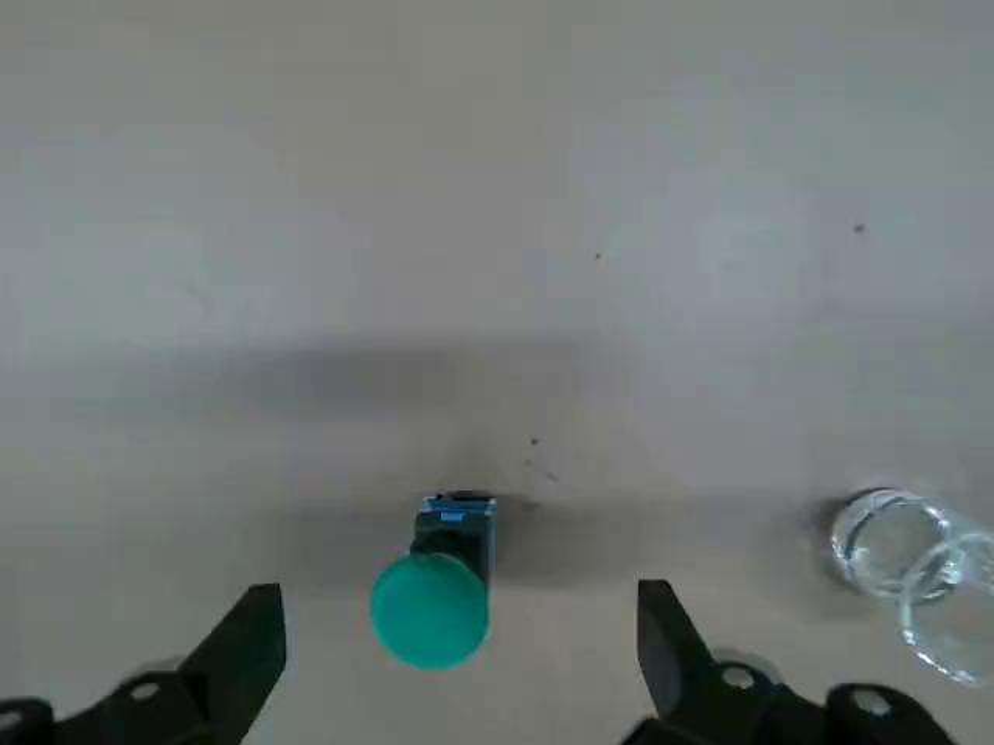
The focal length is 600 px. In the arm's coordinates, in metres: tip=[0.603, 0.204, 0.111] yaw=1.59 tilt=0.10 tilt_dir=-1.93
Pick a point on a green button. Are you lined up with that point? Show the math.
Green button: pixel (432, 610)
Spot straight below the gripper: (503, 482)
Gap right in the image ≈ -0.015 m
Gap up in the image ≈ -0.021 m
Image right, in the arm's axes = (cos(yaw), sin(yaw)) = (cos(1.59), sin(1.59)) = (-0.019, 1.000)
Image up, in the arm's axes = (-sin(yaw), cos(yaw)) = (-1.000, -0.019)
Move = gap right × image right + gap up × image up = -0.015 × (-0.019, 1.000) + (-0.021) × (-1.000, -0.019) = (0.021, -0.015) m
New position = tip + move = (0.603, 0.204) + (0.021, -0.015) = (0.624, 0.189) m
Length of the move = √(0.021² + (-0.015)²) = 0.026 m
Lined up (within 0.02 m)? 0.026 ≥ 0.02, so no
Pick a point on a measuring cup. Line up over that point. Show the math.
Measuring cup: pixel (918, 562)
Spot straight below the gripper: (503, 482)
Gap right in the image ≈ 0.172 m
Gap up in the image ≈ -0.031 m
Image right, in the arm's axes = (cos(yaw), sin(yaw)) = (cos(1.59), sin(1.59)) = (-0.019, 1.000)
Image up, in the arm's axes = (-sin(yaw), cos(yaw)) = (-1.000, -0.019)
Move = gap right × image right + gap up × image up = 0.172 × (-0.019, 1.000) + (-0.031) × (-1.000, -0.019) = (0.028, 0.173) m
New position = tip + move = (0.603, 0.204) + (0.028, 0.173) = (0.631, 0.377) m
Length of the move = √(0.028² + 0.173²) = 0.175 m
Lined up already (within 0.02 m)? 0.175 ≥ 0.02, so no
